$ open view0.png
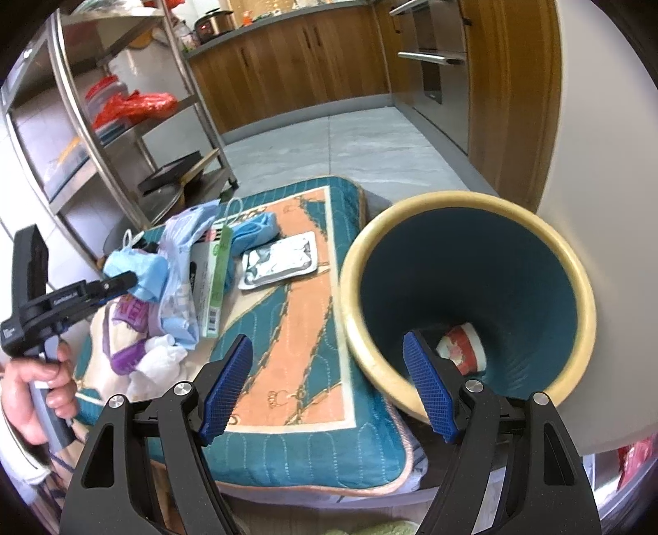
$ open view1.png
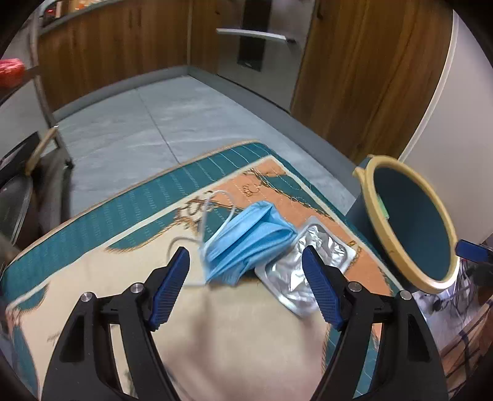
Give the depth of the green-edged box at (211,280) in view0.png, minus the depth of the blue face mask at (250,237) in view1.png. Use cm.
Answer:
9.1 cm.
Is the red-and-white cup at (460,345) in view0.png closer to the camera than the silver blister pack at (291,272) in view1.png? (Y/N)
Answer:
N.
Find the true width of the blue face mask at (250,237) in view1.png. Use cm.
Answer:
Around 4.7 cm.
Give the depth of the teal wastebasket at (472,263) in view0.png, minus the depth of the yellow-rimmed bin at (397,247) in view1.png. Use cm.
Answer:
14.9 cm.
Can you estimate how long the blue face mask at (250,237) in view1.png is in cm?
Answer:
Around 8.3 cm.
